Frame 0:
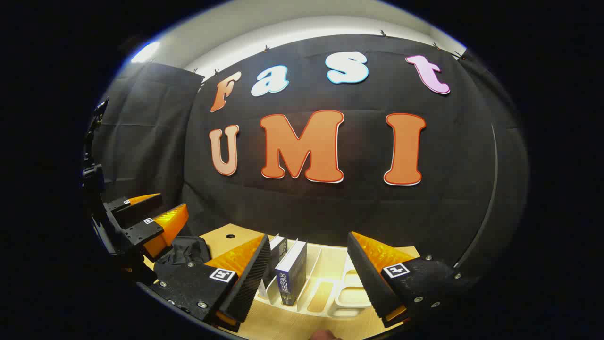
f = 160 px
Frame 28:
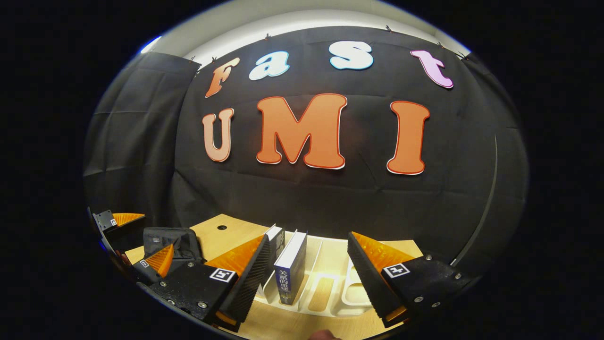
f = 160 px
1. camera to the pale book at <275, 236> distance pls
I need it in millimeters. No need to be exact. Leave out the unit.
311
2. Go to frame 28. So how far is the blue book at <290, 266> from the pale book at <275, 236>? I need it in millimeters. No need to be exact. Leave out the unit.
116
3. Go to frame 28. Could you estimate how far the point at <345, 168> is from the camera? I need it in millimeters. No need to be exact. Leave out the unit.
511
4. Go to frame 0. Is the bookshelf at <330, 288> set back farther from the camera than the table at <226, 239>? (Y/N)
N.
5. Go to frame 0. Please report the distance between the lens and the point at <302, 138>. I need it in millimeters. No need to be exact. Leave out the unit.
554
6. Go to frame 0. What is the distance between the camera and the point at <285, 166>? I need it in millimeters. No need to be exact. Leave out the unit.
615
